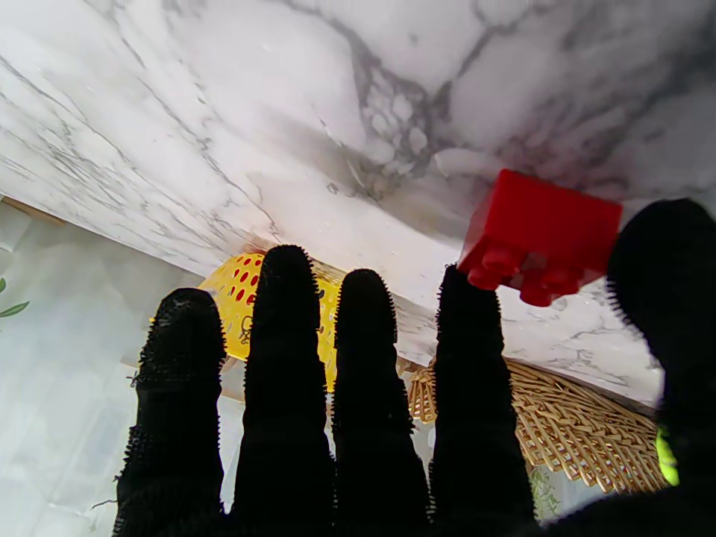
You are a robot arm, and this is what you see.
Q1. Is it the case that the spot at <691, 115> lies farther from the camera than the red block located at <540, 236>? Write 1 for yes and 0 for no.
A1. 0

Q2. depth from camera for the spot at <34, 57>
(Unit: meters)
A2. I'd say 0.140 meters.

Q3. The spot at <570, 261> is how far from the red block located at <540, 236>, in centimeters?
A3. It's about 0.9 centimeters.

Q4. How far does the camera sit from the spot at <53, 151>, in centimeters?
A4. Its depth is about 23.6 centimeters.

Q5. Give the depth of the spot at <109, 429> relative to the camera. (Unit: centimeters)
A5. The spot at <109, 429> sits about 64.3 centimeters away.

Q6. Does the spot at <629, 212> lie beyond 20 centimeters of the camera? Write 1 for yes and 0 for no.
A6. 0

